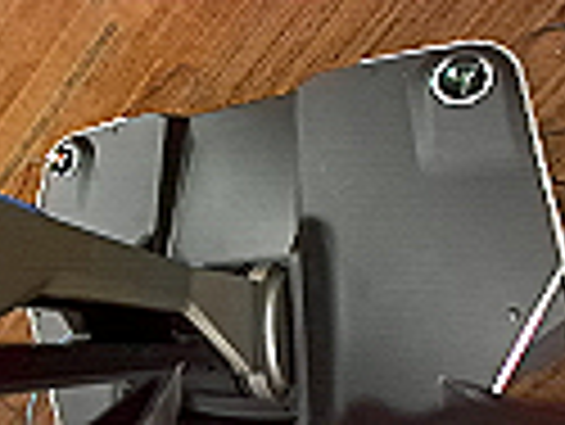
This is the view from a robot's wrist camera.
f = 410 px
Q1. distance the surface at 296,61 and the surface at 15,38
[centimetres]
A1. 76.8

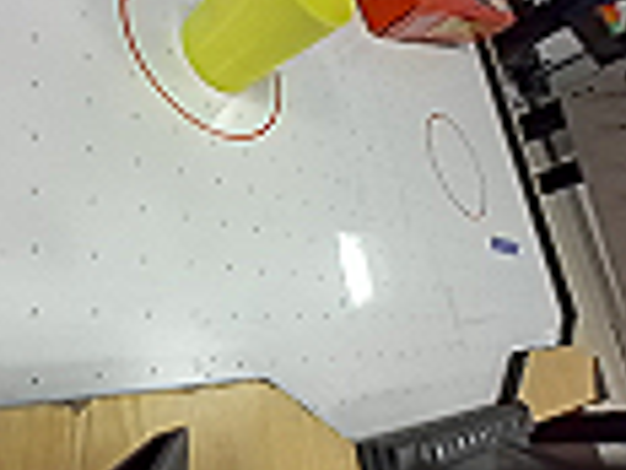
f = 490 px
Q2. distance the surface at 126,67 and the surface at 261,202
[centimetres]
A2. 11.0

